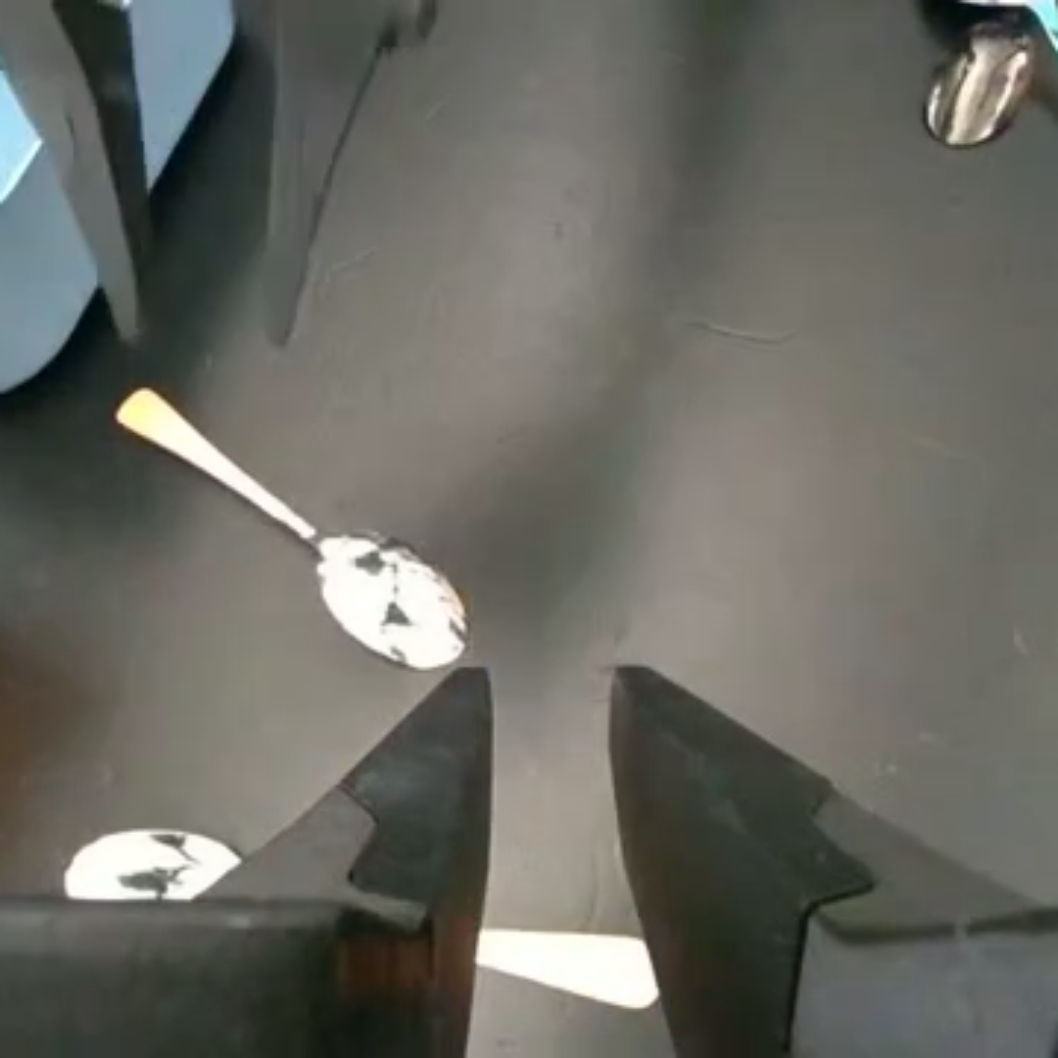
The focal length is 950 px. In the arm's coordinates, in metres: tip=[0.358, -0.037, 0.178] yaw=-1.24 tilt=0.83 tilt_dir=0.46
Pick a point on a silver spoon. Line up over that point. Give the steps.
Silver spoon: at (395, 603)
Going straight down, the gripper lands at: (587, 894)
Offset right in the picture ≈ -0.057 m
Offset up in the picture ≈ 0.093 m
Picture right, in the arm's axes = (cos(yaw), sin(yaw)) = (cos(-1.24), sin(-1.24)) = (0.325, -0.946)
Picture up, in the arm's axes = (-sin(yaw), cos(yaw)) = (0.946, 0.325)
Move = offset right × picture right + offset up × picture up = -0.057 × (0.325, -0.946) + 0.093 × (0.946, 0.325) = (0.069, 0.084) m
New position = tip + move = (0.358, -0.037) + (0.069, 0.084) = (0.427, 0.047) m
Distance to move = √(0.069² + 0.084²) = 0.109 m
Already lined up (within 0.02 m)? 0.109 ≥ 0.02, so no
